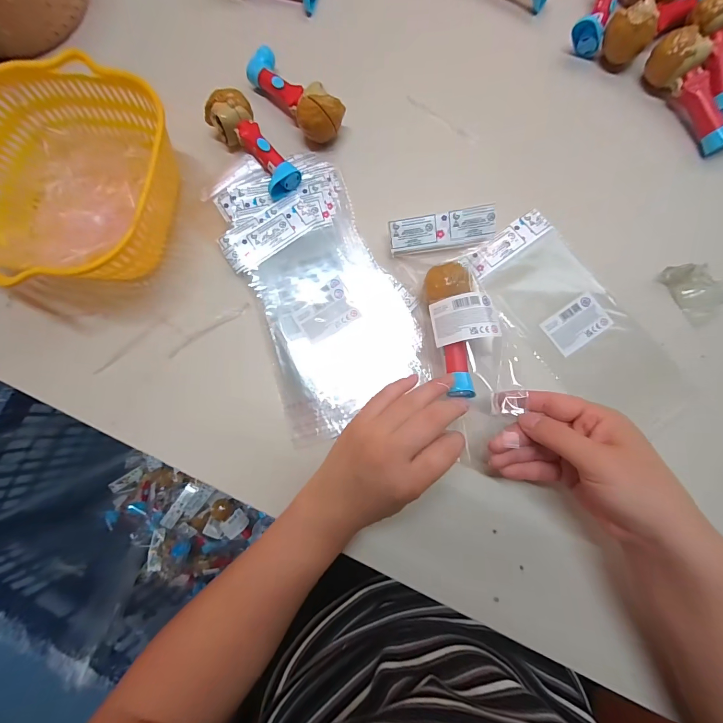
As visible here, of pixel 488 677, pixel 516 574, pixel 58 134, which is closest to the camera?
pixel 488 677

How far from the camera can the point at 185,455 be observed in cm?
32.5

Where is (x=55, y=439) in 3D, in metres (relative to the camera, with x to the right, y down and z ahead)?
(-0.732, 0.186, 0.809)

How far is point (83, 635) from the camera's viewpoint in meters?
0.637

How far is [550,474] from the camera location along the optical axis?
0.276 metres

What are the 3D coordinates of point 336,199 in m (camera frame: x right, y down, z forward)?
(-0.026, -0.170, 0.355)

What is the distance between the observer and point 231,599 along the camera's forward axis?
0.869 ft

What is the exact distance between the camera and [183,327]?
34.6 centimetres

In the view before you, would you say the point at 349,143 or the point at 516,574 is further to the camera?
the point at 349,143

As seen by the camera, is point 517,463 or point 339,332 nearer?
point 517,463

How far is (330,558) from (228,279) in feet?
0.908

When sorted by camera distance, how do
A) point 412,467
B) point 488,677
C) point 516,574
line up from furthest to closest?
point 516,574
point 488,677
point 412,467

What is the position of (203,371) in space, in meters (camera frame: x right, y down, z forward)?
(-0.161, 0.010, 0.344)

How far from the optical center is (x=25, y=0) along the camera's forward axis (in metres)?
0.360

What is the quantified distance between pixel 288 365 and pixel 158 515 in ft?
2.277

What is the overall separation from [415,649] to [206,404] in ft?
0.962

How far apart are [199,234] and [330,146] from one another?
0.560ft

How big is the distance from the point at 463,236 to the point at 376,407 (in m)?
0.188

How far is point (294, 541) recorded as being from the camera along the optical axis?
26.4 centimetres

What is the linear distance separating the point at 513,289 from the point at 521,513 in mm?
212

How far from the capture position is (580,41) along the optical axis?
35.9 centimetres

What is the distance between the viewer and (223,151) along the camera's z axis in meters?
0.375
